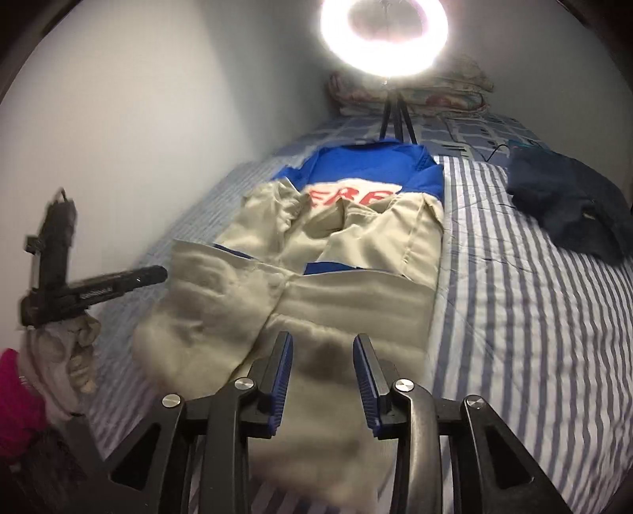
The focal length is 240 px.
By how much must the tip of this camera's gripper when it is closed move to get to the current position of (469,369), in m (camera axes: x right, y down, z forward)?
(0.118, 0.039, 0.023)

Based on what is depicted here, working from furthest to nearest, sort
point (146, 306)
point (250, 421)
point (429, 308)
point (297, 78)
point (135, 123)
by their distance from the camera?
point (297, 78), point (135, 123), point (146, 306), point (429, 308), point (250, 421)

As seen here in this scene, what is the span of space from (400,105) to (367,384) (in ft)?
1.991

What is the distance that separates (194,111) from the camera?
0.488 metres

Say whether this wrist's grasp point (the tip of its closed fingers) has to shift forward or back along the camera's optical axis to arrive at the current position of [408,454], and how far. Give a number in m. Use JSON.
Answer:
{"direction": "back", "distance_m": 0.082}

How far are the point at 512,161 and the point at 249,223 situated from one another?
1.555 ft

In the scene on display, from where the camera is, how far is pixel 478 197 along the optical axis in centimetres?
31.3

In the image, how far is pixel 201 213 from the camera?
18.47 inches

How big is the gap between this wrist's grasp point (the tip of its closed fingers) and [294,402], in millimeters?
50

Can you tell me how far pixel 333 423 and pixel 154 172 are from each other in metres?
0.610

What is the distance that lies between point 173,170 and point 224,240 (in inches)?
13.55

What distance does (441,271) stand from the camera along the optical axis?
228mm

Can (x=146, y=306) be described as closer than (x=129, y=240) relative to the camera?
Yes

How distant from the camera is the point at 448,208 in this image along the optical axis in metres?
0.303

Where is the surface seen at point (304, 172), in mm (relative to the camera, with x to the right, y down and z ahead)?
(-24, -202, 471)

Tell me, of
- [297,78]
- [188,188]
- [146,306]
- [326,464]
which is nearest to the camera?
[326,464]

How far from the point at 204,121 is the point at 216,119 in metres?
0.042

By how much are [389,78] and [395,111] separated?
0.085 m

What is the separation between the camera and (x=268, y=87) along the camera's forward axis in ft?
2.214

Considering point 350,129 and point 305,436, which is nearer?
point 305,436

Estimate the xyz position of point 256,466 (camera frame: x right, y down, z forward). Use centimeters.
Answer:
(-3.8, 12.5, 11.7)

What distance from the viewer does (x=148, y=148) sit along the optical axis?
16.59 inches

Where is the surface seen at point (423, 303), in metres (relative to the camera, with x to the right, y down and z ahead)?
(0.086, 0.025, 0.181)

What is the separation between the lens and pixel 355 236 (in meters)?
0.264

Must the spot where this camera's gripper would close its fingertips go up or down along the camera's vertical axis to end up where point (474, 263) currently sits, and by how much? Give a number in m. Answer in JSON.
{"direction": "up", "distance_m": 0.046}

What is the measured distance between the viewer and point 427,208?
0.913ft

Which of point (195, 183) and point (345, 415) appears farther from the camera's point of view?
point (195, 183)
